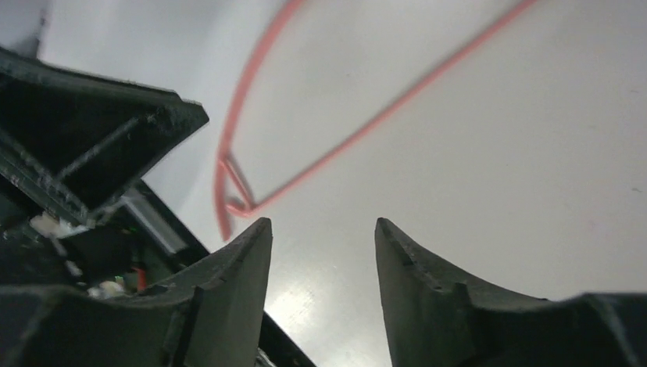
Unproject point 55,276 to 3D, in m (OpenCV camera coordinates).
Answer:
(-0.239, 0.083, 0.301)

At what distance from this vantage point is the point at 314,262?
0.30m

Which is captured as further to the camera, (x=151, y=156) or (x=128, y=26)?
(x=128, y=26)

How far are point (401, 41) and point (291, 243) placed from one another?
19.1 cm

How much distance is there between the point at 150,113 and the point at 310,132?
0.425 ft

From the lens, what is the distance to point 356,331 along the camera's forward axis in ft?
0.98

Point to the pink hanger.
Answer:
[360, 130]

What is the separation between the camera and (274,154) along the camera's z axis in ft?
0.97

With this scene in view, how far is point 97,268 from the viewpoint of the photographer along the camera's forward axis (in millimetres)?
346

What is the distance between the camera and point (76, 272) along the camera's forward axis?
32.3 centimetres

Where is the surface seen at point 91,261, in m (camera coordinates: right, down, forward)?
(-0.235, 0.079, 0.340)

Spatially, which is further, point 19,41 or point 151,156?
point 19,41

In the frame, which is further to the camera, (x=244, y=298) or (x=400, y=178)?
(x=400, y=178)

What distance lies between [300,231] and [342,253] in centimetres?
4.3

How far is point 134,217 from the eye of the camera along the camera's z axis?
389 mm

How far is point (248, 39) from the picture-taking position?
28.3 centimetres

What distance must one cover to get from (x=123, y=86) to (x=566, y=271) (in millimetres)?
285

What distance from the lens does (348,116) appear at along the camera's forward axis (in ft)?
0.86
